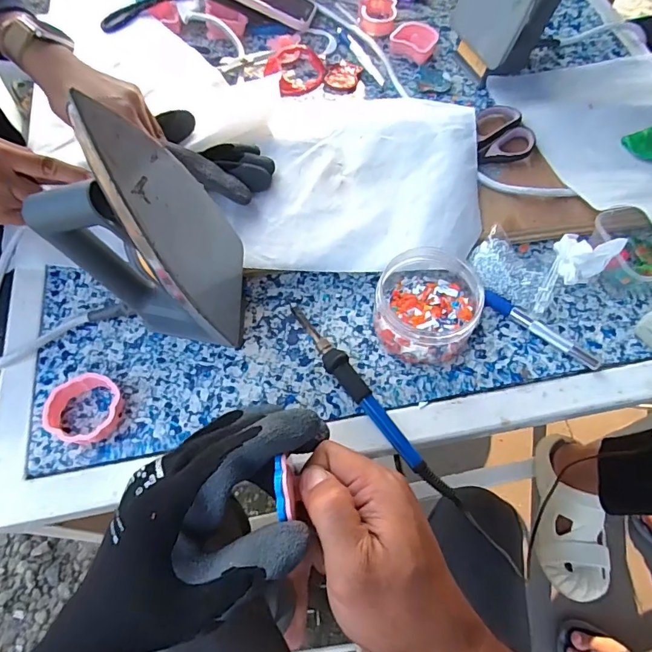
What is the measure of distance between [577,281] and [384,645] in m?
0.38

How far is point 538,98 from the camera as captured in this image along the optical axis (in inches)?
22.75

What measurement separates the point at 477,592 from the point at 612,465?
305 millimetres

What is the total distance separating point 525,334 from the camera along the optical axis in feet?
1.42

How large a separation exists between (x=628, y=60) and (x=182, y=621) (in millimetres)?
794

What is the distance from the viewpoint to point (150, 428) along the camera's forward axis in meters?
0.39

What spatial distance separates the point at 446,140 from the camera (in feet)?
1.64

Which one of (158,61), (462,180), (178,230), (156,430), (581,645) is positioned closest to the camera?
(178,230)

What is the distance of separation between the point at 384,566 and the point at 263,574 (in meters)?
0.06

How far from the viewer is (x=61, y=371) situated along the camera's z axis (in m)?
0.41

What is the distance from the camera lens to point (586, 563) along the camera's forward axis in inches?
29.84

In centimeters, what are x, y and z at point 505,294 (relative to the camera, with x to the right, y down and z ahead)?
(17.2, -3.0, 44.4)

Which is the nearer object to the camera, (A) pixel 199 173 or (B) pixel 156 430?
(B) pixel 156 430

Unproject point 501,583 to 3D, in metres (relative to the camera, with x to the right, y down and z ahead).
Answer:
(0.214, 0.314, 0.569)

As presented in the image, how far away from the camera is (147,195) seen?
0.955 ft

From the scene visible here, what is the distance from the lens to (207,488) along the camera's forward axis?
0.770 ft

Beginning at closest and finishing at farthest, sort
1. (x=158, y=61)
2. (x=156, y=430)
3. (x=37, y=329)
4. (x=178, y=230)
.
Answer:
(x=178, y=230), (x=156, y=430), (x=37, y=329), (x=158, y=61)

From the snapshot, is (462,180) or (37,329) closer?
(37,329)

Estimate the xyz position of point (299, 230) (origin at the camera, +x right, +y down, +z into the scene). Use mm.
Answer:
(-27, -97, 471)

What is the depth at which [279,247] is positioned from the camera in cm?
46.0

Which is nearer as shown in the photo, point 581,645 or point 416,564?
point 416,564

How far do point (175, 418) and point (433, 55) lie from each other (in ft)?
1.86

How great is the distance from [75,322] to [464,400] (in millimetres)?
362
